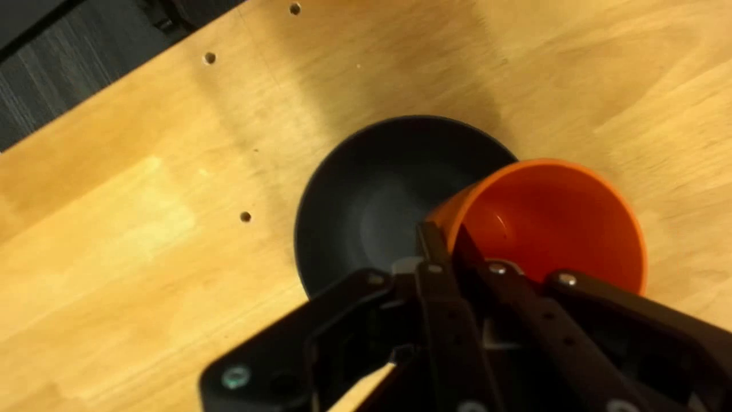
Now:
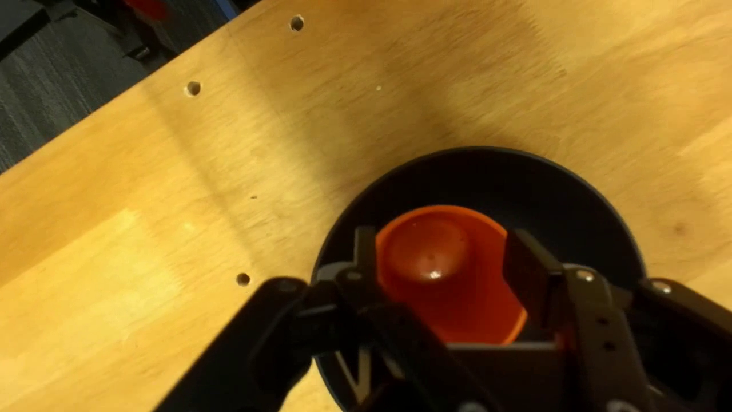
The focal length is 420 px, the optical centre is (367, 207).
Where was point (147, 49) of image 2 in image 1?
[170, 21]
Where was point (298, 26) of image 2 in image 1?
[296, 11]
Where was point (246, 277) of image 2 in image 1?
[247, 215]
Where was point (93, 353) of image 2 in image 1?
[124, 270]
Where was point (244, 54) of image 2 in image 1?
[251, 33]
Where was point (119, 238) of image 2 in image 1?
[147, 178]
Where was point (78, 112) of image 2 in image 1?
[95, 74]
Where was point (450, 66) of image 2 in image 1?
[417, 51]
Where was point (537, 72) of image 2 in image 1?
[486, 60]
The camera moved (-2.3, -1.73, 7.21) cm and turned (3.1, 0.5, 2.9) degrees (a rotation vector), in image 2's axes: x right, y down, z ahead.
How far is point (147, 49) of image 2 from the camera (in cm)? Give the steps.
Same point in image 1: (170, 21)
Lens distortion: small
Corrected for the turn = (170, 21) rotated by (-3.1, -0.5, -2.9) degrees = (161, 57)
Disparity in x = 161 − 147 = 14 px
Pixels from centre = 161 − 367 = -206 px
Depth = (focal length × move right − pixels from centre × move ahead) ÷ disparity = (420 × (-2.3) − (-206) × 7.21) ÷ 14 = (-966 − (-1485.26)) ÷ 14 = 519.26 ÷ 14 = 37.1 cm
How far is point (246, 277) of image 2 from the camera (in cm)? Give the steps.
Same point in image 1: (247, 215)
Lens distortion: small
Corrected for the turn = (247, 215) rotated by (-3.1, -0.5, -2.9) degrees = (244, 244)
Disparity in y = 244 − 277 = -33 px
Pixels from centre = 244 − 207 = 37 px
Depth = (focal length × move down − pixels from centre × move ahead) ÷ disparity = (420 × (-1.73) − 37 × 7.21) ÷ (-33) = (-726.6 − 266.77) ÷ (-33) = -993.37 ÷ (-33) = 30.1 cm
